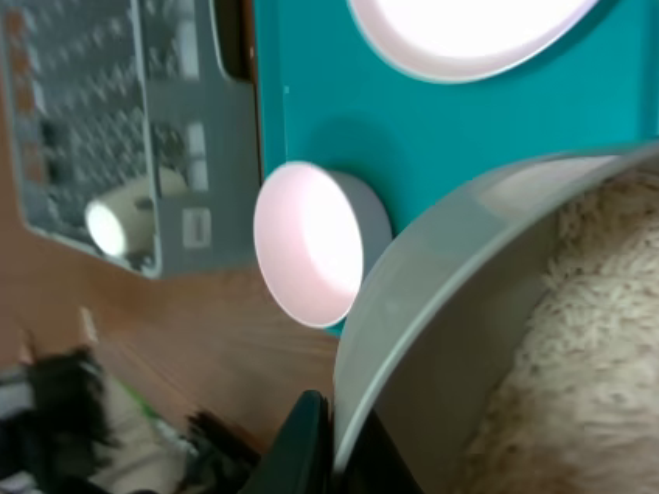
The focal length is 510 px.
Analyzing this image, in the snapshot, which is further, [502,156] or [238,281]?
[238,281]

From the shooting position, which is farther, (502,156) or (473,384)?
(502,156)

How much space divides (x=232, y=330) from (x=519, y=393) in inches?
17.80

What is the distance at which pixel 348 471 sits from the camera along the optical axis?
6.7cm

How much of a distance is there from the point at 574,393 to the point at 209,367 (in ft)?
1.748

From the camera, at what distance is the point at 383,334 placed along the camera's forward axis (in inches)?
3.46

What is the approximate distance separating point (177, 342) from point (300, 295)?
0.340 m

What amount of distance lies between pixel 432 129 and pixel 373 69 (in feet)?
0.219

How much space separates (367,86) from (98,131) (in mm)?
473

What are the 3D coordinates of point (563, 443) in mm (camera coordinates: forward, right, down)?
(134, 62, 52)

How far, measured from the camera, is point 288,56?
16.29 inches

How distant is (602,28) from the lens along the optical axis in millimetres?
244

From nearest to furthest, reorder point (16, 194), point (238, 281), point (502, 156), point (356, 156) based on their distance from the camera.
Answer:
point (502, 156), point (356, 156), point (238, 281), point (16, 194)

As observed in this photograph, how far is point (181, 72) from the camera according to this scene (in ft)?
1.375

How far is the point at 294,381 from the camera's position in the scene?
48.7 cm

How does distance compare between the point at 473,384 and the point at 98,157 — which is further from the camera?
the point at 98,157

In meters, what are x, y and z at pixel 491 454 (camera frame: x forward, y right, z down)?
(0.137, 0.044, 0.056)

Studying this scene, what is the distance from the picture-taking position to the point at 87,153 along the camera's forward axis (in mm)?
721

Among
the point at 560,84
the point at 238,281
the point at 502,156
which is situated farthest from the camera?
the point at 238,281

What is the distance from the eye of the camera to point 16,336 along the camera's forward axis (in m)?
0.852

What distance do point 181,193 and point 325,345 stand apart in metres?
0.181

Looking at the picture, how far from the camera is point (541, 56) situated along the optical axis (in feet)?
0.876

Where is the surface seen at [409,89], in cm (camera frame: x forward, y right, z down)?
(33.2, 5.3, -10.5)
